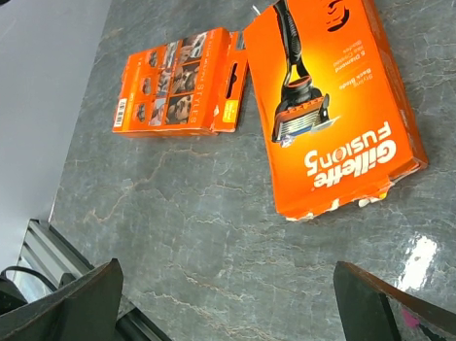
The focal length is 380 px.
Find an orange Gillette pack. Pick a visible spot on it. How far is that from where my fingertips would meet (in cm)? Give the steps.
Where the fingertips would meet: at (227, 271), depth ≈ 14.9 cm
Orange Gillette pack: at (338, 119), depth ≈ 25.4 cm
Ahead = object depth - fingertip depth = 25.4 - 14.9 = 10.5 cm
Right of the fingertips ≈ 7.3 cm
Down from the fingertips ≈ -8.7 cm
Straight-line distance = √(ahead² + right² + down²) = √(10.5² + 7.3² + (-8.7)²) = 15.5 cm
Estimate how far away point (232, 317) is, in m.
0.32
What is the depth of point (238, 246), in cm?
32.9
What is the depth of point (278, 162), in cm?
28.6
